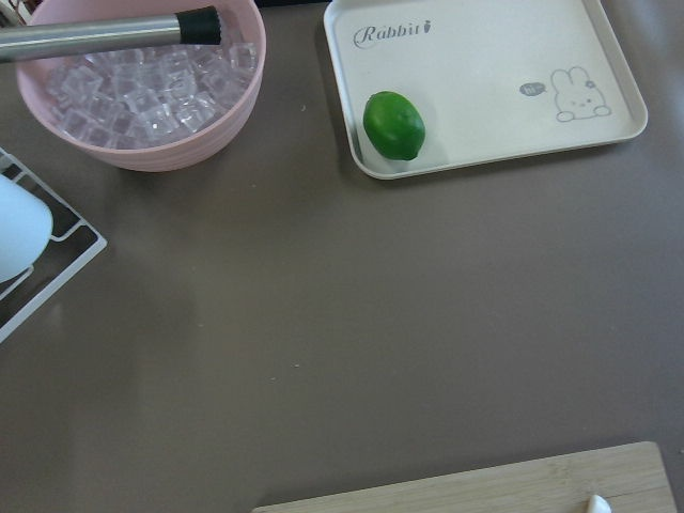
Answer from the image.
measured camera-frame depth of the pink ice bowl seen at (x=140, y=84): 42.9cm.
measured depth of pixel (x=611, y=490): 39.0cm.
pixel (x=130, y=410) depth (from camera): 40.7cm.
